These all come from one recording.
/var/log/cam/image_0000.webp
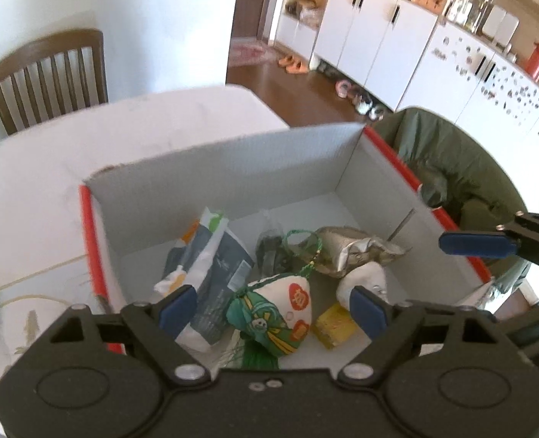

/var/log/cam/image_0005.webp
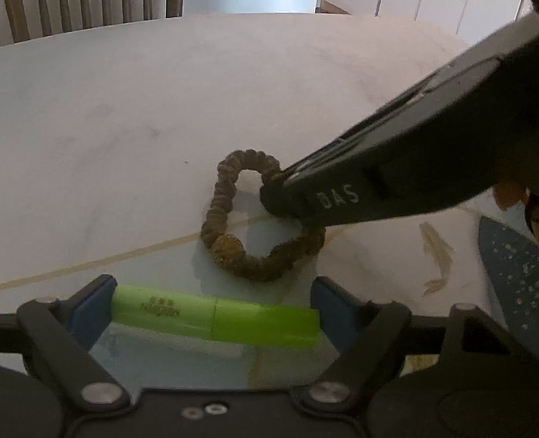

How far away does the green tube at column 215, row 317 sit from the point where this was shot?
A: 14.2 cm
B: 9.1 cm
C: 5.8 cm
A
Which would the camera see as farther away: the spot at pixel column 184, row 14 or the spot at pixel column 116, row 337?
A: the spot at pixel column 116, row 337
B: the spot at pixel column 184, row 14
B
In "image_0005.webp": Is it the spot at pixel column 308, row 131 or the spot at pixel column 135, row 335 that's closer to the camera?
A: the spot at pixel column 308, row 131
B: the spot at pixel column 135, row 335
B
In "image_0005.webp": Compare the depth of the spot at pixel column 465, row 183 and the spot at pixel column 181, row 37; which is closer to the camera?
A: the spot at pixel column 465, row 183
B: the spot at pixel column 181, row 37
A
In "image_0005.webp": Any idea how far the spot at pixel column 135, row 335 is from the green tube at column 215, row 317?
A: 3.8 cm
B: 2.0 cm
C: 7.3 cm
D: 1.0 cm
A
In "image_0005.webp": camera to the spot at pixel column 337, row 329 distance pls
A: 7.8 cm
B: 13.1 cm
B
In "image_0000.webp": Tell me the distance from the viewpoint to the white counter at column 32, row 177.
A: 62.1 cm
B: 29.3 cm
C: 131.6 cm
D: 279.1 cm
B
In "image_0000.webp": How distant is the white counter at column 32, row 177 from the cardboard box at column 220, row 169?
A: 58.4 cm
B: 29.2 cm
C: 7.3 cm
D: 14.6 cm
B
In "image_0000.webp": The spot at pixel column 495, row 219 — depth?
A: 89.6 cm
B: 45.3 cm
B
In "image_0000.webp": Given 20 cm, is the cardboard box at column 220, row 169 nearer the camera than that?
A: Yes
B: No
B
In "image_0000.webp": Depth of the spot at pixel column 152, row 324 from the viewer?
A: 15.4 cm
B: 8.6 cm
B
